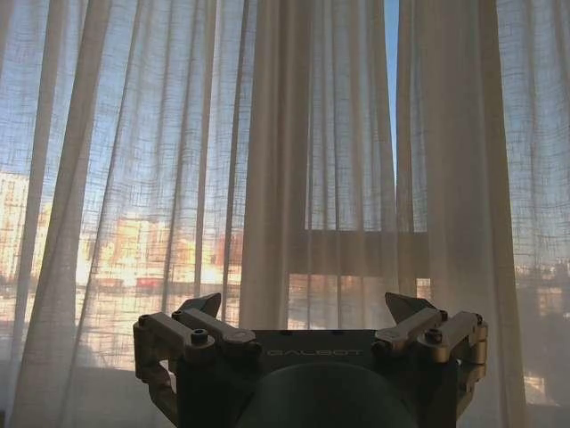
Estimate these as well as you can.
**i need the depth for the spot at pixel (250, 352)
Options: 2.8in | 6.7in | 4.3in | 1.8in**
4.3in

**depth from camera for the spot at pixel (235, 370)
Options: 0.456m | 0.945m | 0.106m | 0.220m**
0.106m

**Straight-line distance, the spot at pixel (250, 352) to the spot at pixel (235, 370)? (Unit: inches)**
0.3in

